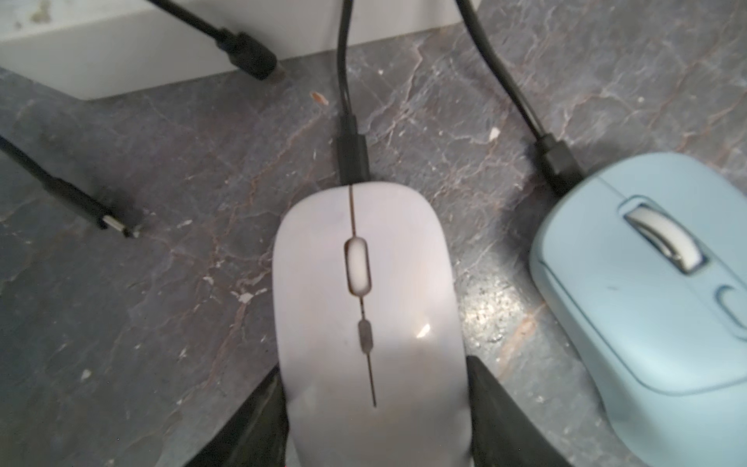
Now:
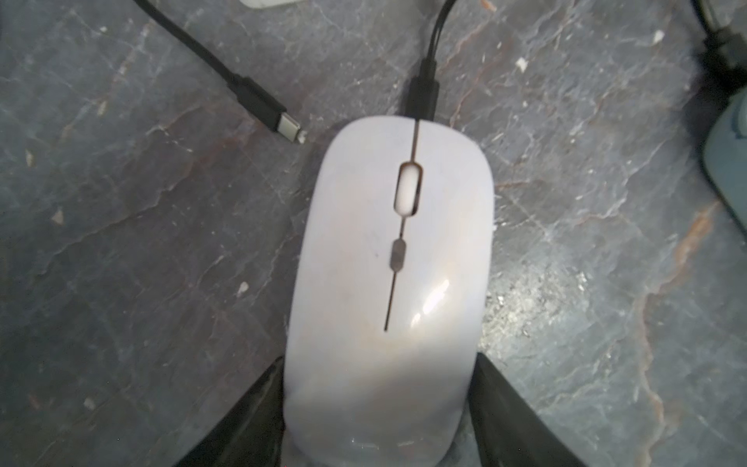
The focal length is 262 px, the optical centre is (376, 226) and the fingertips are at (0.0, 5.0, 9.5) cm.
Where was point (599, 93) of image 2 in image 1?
[431, 192]
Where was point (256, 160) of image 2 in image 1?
[93, 253]
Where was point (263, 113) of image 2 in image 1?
[83, 214]
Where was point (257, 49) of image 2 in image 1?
[89, 142]
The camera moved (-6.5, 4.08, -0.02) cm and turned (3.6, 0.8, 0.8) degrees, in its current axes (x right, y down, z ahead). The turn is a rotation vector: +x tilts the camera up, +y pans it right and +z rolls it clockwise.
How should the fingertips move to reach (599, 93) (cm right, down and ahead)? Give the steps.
Same point in image 1: (431, 192)
Lens distortion: small
Corrected for the turn = (431, 192) rotated by (-3.6, -0.8, -0.8) degrees = (427, 208)
Shift in x = 427 - 599 = -172 px
Pixels from centre = 427 - 376 = 51 px
Depth = (focal length * move right - pixels from centre * move ahead) / shift = (262 * (-6.5) - 51 * (-0.02)) / (-172) = (-1703 - (-1.02)) / (-172) = -1701.98 / (-172) = 9.9 cm
Right of the camera ~ 8.4 cm
Down from the camera ~ -4.7 cm
Offset = (right, down, depth) - fingertips = (8.4, -4.7, 9.9) - (0.0, 5.0, 9.5) = (8.4, -9.7, 0.4) cm
Is that point where the fingertips would close? no
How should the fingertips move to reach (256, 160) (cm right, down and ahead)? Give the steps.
Same point in image 1: (93, 253)
Lens distortion: small
Corrected for the turn = (93, 253) rotated by (-3.6, -0.8, -0.8) degrees = (83, 274)
Shift in x = 83 - 256 = -173 px
Pixels from centre = 83 - 376 = -293 px
Depth = (focal length * move right - pixels from centre * move ahead) / shift = (262 * (-6.5) - (-293) * (-0.02)) / (-173) = (-1703 - 5.86) / (-173) = -1708.86 / (-173) = 9.9 cm
Right of the camera ~ -4.6 cm
Down from the camera ~ -2.3 cm
Offset = (right, down, depth) - fingertips = (-4.6, -2.3, 9.9) - (0.0, 5.0, 9.5) = (-4.6, -7.3, 0.4) cm
Is that point where the fingertips would close? no
